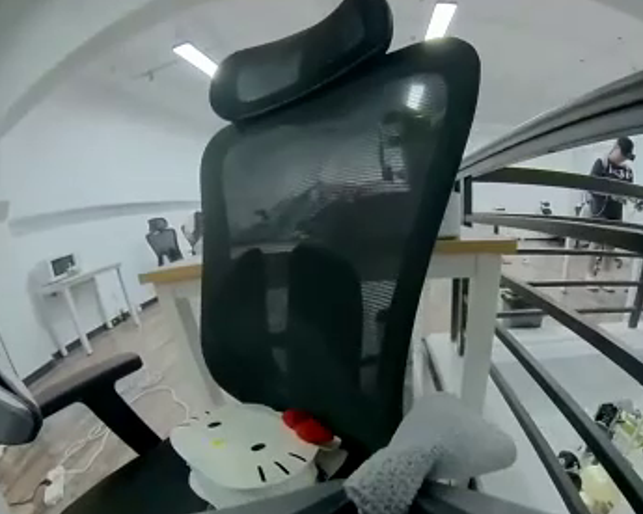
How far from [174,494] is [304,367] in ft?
1.02

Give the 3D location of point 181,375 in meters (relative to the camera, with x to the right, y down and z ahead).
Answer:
(-0.945, 0.712, 1.695)

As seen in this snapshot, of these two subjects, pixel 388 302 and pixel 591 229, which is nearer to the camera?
pixel 388 302

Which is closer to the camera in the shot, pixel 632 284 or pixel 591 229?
pixel 591 229

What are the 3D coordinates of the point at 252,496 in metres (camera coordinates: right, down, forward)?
(-0.094, 0.260, 0.246)

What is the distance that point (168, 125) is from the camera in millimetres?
4504

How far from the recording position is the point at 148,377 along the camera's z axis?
1.74m

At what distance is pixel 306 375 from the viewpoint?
0.37 metres

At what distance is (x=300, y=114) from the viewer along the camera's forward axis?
1.367 feet

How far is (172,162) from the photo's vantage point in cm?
460.8

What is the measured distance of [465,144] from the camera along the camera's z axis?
250 mm

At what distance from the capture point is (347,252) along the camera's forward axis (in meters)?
0.33

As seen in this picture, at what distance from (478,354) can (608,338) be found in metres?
0.27

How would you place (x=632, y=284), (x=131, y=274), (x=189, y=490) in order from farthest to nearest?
(x=131, y=274), (x=632, y=284), (x=189, y=490)

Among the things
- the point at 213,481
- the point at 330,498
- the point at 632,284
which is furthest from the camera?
the point at 632,284

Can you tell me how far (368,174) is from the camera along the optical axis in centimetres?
32.5

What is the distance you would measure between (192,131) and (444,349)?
5527 millimetres

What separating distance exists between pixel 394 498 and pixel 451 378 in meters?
1.21

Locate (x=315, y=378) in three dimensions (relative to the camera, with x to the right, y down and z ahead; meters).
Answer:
(-0.012, 0.164, 0.359)

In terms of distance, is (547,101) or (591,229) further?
(547,101)

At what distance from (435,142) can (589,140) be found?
1.202ft

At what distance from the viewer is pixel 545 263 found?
6.330ft

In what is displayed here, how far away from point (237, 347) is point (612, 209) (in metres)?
3.46
